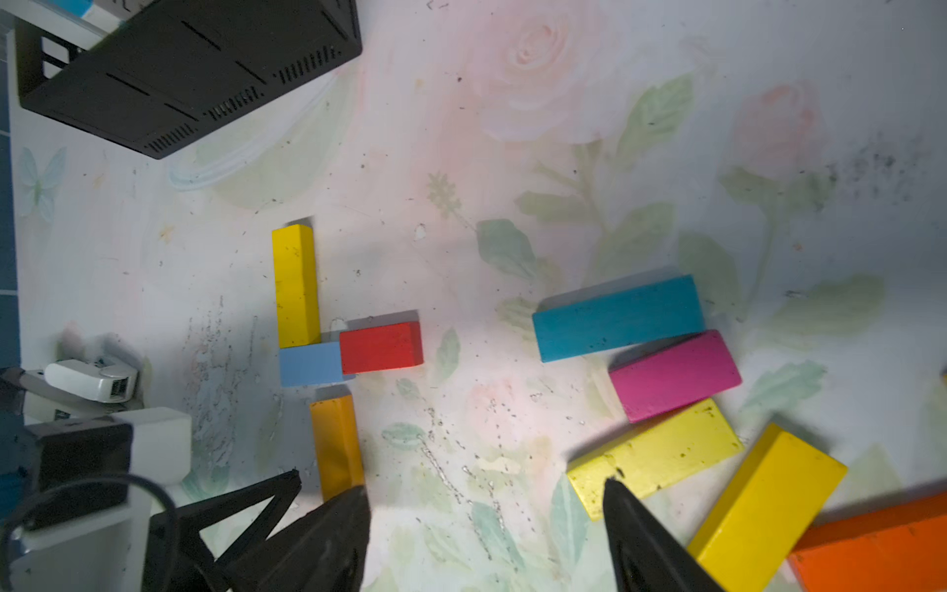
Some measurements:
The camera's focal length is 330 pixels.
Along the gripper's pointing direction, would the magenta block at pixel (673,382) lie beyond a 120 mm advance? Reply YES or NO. NO
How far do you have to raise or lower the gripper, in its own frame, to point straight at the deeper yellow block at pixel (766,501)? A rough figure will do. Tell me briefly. That's 70 mm down, gripper frame.
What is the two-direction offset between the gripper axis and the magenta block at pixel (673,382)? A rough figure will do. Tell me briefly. The gripper should go 107 mm right and 29 mm down.
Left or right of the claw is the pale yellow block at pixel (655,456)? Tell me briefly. The pale yellow block at pixel (655,456)? right.
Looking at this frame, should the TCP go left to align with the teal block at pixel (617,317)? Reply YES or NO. NO
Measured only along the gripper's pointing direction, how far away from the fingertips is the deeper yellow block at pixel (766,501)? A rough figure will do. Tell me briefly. Roughly 47 mm ahead of the tips.
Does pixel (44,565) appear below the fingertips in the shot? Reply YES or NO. YES.
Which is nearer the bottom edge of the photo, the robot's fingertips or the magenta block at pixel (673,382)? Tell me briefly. The robot's fingertips are closer to the bottom edge than the magenta block at pixel (673,382).
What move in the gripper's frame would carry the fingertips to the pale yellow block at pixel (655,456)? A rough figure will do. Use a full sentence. The gripper should go 98 mm right, 64 mm down and 67 mm forward.
